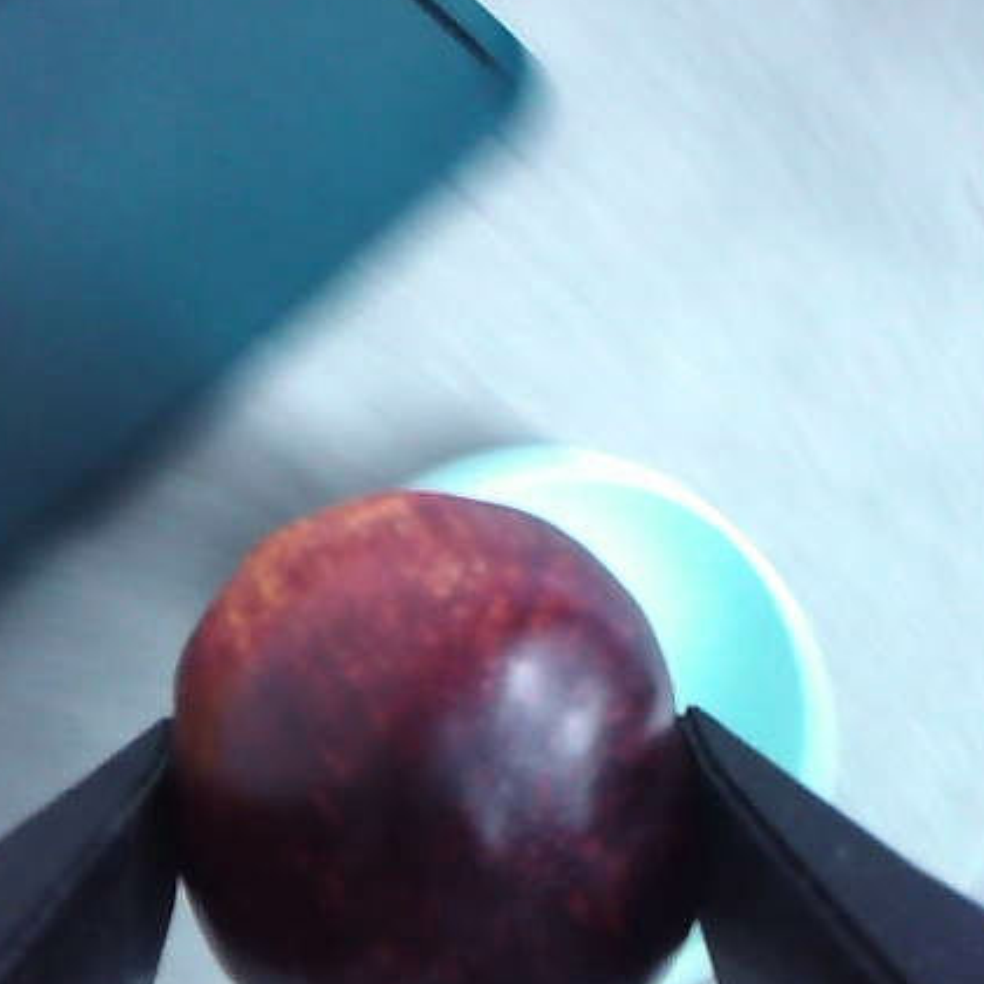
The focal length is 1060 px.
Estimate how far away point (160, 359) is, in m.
0.30
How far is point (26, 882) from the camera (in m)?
0.09
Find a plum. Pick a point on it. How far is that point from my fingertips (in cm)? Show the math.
Where the fingertips would meet: at (445, 744), depth: about 12.3 cm
Plum: at (432, 769), depth: about 9.4 cm
Forward = object depth - fingertip depth = 9.4 - 12.3 = -2.9 cm
Right of the fingertips: about -0.1 cm
Down from the fingertips: about -0.5 cm
Straight-line distance = sqrt(forward^2 + right^2 + down^2) = sqrt((-2.9)^2 + (-0.1)^2 + (-0.5)^2) = 2.9 cm
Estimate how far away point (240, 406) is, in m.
0.30
